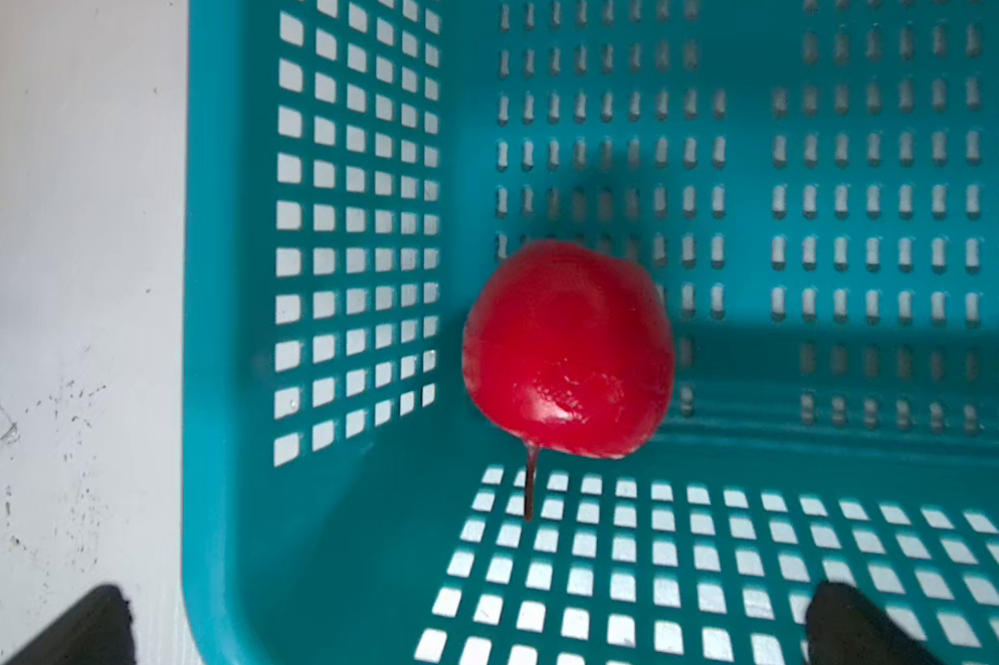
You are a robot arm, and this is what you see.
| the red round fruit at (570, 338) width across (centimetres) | 6 |
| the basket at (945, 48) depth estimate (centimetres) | 21 |
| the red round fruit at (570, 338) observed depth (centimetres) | 18 |
